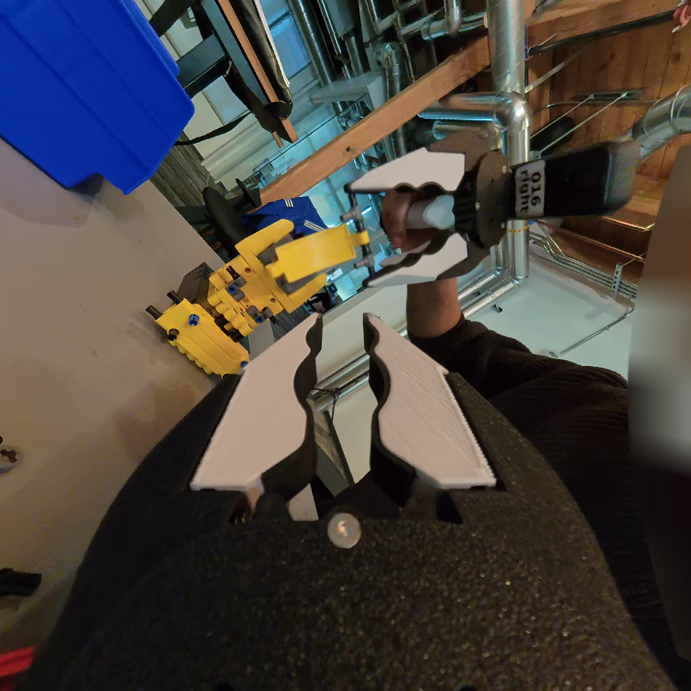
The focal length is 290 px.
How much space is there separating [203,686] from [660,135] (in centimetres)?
248.2

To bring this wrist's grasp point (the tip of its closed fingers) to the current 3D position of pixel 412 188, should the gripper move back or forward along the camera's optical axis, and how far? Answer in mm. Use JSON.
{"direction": "forward", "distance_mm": 47}

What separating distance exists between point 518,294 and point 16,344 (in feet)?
11.641

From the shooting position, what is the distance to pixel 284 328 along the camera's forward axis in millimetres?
3945

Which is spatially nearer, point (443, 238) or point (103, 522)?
point (103, 522)

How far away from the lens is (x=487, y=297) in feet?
9.741

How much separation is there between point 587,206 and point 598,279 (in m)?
3.220

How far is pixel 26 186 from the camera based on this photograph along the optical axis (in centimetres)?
16.4

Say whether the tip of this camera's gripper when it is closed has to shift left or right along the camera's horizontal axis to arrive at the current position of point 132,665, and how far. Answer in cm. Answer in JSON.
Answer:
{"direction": "left", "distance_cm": 2.8}

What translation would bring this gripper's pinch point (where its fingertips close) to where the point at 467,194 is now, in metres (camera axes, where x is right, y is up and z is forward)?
(0.098, 0.106, 0.079)

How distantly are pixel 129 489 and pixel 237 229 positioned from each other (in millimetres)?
2151

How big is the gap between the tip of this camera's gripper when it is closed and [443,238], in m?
0.134

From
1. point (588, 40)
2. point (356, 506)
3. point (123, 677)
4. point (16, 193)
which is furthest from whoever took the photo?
point (588, 40)

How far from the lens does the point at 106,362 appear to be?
14.5 cm

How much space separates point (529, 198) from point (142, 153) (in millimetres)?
288

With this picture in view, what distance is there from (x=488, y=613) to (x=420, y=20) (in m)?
3.977

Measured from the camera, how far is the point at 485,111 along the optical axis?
2.102 m

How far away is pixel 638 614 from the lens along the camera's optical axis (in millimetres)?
191

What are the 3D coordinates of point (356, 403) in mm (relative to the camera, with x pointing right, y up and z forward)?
(113, -624, 3095)

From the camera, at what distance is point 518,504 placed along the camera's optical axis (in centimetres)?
6.0

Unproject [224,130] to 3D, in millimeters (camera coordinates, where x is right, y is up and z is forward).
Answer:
(-475, 845, 1137)

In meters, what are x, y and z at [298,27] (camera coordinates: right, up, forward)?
(-0.751, 5.123, 4.671)

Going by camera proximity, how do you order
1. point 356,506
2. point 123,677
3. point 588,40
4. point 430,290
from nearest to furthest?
point 123,677 < point 356,506 < point 430,290 < point 588,40

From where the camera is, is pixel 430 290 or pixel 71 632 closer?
pixel 71 632

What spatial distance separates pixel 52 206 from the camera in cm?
17.4

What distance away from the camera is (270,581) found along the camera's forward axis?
0.149ft

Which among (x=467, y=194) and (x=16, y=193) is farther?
(x=467, y=194)
